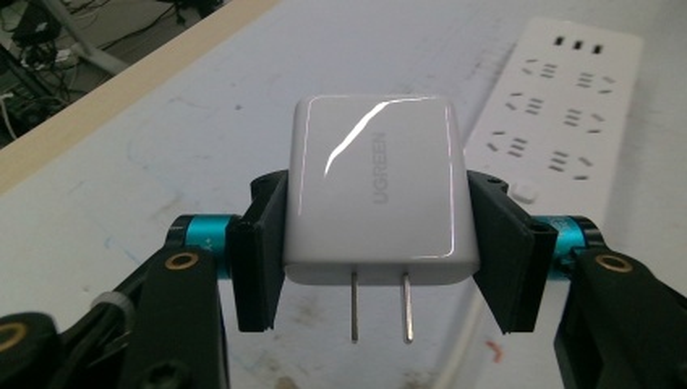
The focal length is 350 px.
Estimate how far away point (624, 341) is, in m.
0.05
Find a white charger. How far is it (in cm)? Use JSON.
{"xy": [379, 227], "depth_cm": 9.0}
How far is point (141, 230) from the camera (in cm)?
24.9
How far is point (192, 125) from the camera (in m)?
0.31
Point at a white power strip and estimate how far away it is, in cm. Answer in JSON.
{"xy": [546, 133], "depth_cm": 23.3}
